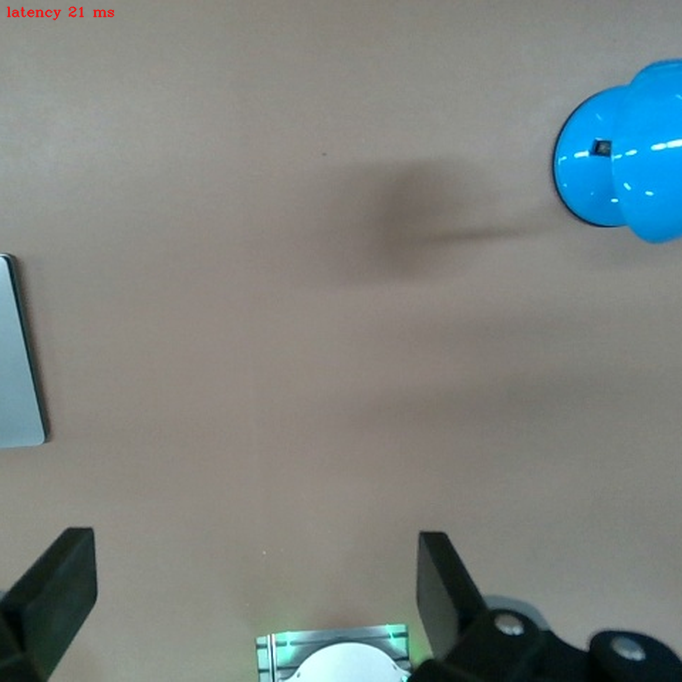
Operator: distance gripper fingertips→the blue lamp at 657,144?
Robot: 35.2 centimeters
